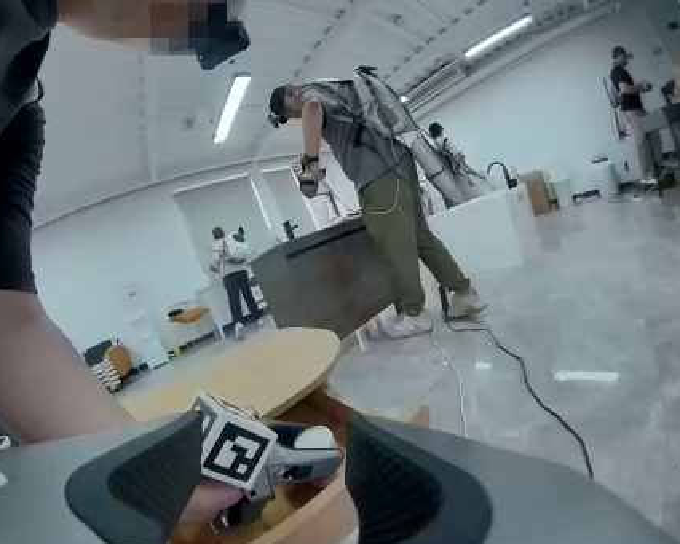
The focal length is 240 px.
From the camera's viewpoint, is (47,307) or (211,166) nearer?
(47,307)

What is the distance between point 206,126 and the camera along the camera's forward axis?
111.72 inches

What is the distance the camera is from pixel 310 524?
0.566ft

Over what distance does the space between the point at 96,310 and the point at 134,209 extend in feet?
5.49

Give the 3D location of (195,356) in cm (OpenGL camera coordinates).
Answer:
(-175.0, -104.3, -250.5)

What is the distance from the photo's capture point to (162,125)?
7.462 ft

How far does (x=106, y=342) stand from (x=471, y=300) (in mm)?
4178

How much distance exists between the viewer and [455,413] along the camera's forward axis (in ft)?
2.44

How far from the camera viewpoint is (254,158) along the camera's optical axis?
412.2 centimetres

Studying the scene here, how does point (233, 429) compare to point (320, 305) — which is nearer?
point (233, 429)

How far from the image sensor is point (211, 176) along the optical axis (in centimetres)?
378.3

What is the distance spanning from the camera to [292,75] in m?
2.75

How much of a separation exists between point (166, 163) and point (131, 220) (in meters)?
1.08

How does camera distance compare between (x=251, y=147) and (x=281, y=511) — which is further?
(x=251, y=147)

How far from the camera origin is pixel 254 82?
8.272 ft

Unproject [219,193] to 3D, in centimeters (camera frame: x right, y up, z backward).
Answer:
(-206.1, 145.1, -387.6)

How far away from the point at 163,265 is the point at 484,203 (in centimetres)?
398.4
